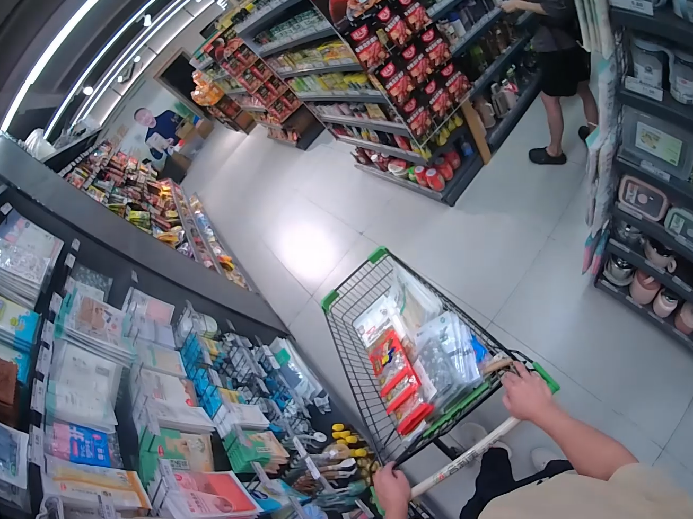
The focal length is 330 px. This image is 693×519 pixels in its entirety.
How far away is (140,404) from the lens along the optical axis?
869mm

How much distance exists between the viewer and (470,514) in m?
0.598

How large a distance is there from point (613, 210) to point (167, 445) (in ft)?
5.628

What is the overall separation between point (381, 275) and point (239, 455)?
2.986 feet

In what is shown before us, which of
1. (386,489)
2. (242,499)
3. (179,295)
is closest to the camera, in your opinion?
(386,489)

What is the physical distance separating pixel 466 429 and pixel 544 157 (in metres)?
1.722

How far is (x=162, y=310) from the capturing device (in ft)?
4.917

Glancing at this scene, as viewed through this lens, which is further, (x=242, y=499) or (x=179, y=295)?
(x=179, y=295)

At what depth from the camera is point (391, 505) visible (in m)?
0.567

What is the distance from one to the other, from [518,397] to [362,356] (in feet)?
2.510

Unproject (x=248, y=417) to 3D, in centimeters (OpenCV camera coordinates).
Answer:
(-41.6, 64.8, 119.9)

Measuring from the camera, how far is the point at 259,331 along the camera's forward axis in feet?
6.699

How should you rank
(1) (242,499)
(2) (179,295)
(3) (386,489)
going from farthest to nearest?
(2) (179,295), (1) (242,499), (3) (386,489)

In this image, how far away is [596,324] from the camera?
1.192 m

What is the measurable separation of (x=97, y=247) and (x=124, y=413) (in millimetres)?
853

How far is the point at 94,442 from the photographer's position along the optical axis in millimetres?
592

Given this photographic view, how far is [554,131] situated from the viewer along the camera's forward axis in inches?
60.80

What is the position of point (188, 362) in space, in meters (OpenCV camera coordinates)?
(-0.786, 0.492, 1.413)

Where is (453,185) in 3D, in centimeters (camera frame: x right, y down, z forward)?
(67.7, -48.0, 196.7)

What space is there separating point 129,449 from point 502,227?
214.8 centimetres

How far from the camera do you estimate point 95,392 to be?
751 mm

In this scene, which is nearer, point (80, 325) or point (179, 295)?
point (80, 325)
